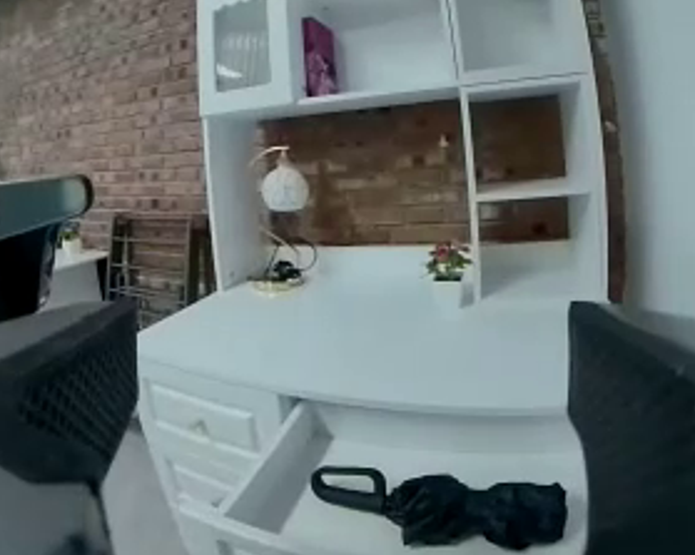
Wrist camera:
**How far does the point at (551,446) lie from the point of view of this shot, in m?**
Approx. 0.618 m

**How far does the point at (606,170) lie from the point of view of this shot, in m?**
Approx. 0.989 m

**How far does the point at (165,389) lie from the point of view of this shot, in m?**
Approx. 0.806 m

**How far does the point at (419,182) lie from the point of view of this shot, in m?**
Approx. 1.191 m

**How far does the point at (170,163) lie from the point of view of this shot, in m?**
Approx. 1.444 m

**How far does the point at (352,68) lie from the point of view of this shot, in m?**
Approx. 1.031 m

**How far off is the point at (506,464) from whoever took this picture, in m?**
Approx. 0.645 m

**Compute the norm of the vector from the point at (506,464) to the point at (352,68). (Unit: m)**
Approx. 1.079 m

